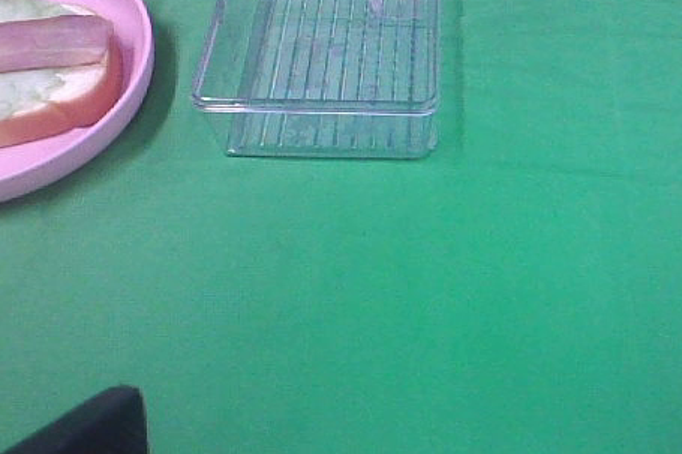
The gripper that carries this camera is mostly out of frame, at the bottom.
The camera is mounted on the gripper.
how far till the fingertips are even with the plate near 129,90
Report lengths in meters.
Still 0.328 meters.

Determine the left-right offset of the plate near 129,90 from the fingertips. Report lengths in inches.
Just about 6.4 inches left.

